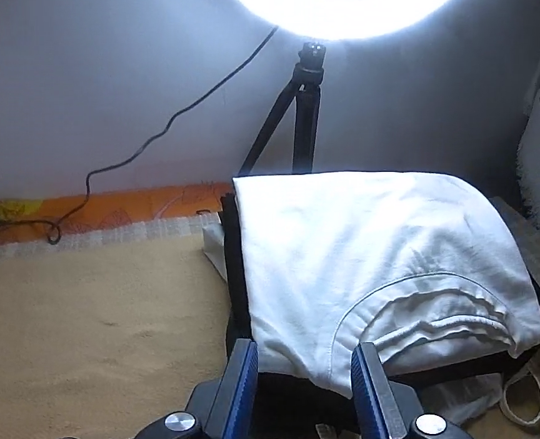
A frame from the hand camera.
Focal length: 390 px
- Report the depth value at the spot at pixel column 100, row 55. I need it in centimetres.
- Approximately 34.2 centimeters.
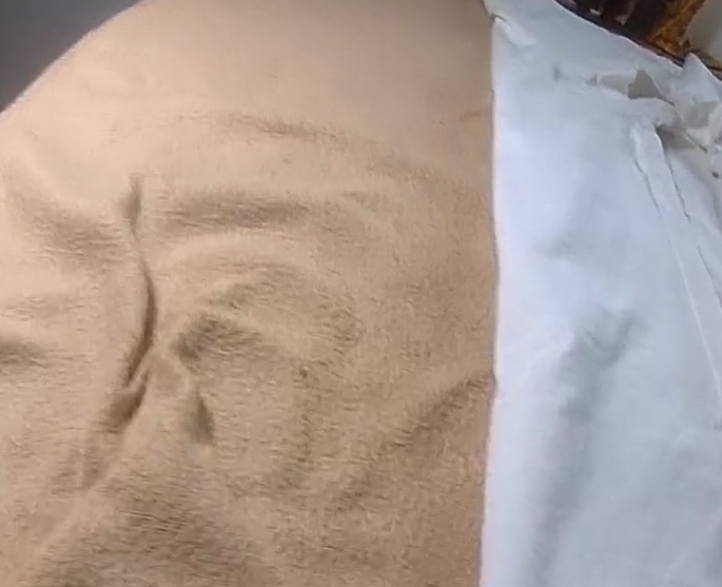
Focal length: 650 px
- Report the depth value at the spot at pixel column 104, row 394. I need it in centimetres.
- Approximately 14.8 centimeters.
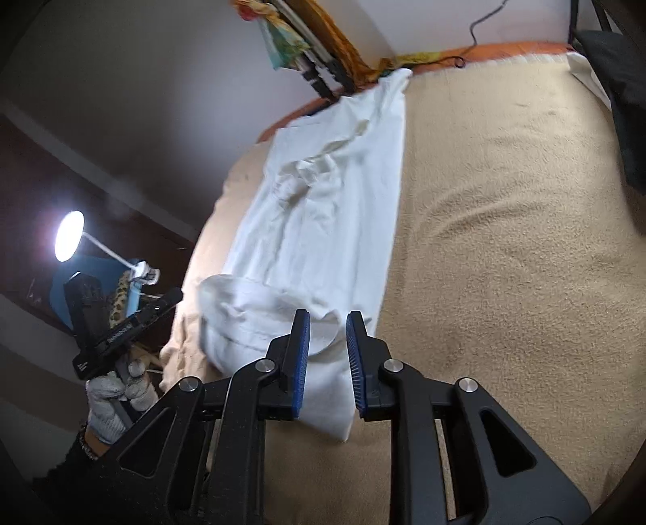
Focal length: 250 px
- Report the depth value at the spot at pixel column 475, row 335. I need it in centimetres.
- Approximately 12.8 centimeters.
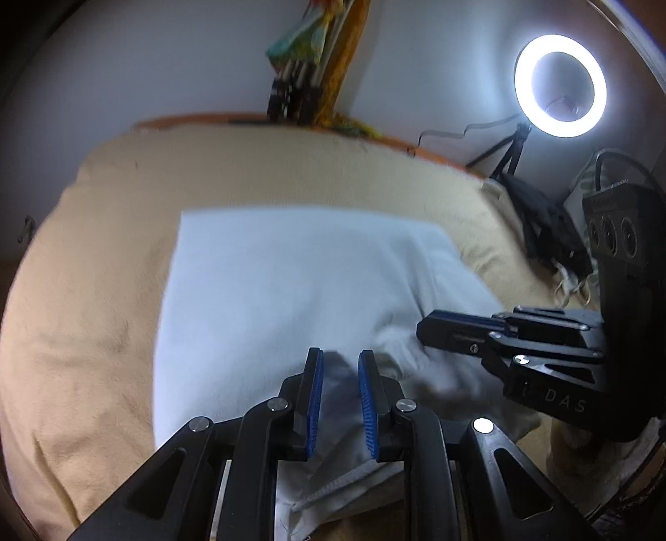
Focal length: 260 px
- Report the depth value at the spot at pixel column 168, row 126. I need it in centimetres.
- Approximately 26.3 centimeters.
